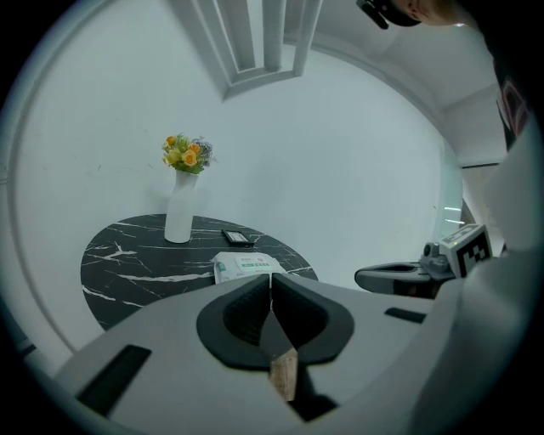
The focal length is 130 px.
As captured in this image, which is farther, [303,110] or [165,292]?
[303,110]

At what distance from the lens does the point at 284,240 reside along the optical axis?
2.770ft

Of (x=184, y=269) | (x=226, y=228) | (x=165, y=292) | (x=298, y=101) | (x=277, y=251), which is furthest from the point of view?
(x=298, y=101)

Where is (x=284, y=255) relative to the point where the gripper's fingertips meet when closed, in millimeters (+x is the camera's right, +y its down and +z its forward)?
(53, 129, 446)

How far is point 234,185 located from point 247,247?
1.550 feet

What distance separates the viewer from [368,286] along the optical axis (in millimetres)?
134

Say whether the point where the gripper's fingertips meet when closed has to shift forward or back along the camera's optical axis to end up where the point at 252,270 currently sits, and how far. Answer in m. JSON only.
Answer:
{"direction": "forward", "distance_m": 0.174}

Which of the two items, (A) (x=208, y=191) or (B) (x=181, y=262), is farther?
(A) (x=208, y=191)

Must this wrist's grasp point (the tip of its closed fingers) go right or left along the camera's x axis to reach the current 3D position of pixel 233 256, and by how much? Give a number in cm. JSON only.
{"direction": "left", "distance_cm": 10.6}

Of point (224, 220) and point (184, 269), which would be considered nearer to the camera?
point (184, 269)

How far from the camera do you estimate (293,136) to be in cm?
78.9

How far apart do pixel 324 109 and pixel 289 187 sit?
68.2cm

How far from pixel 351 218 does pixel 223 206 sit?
2.960 ft

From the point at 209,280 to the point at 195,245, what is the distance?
191 millimetres

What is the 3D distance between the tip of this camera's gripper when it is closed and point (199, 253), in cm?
35.3

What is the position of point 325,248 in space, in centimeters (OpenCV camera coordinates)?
(39.0, 24.0, 84.4)

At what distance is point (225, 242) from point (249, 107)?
37.31 inches

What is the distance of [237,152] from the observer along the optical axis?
2.657 feet

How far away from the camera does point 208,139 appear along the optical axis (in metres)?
0.797

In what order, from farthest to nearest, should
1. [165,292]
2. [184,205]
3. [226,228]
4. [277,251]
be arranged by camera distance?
[226,228] > [277,251] > [184,205] > [165,292]

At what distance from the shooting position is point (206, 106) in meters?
0.644

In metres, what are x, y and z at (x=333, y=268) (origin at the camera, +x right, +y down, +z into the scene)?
(0.465, 0.396, 0.850)

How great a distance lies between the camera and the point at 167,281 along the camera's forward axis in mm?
209

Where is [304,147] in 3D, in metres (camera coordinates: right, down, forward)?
(0.231, -0.456, 0.794)

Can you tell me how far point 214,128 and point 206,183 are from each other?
1.377 ft

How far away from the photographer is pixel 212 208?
84.0 cm

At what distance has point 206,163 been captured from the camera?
1.514ft
